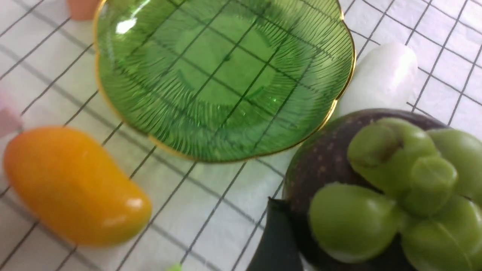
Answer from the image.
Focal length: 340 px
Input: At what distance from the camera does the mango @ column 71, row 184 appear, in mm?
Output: Roughly 261 mm from the viewpoint.
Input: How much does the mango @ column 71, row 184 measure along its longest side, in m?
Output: I'd guess 0.124 m.
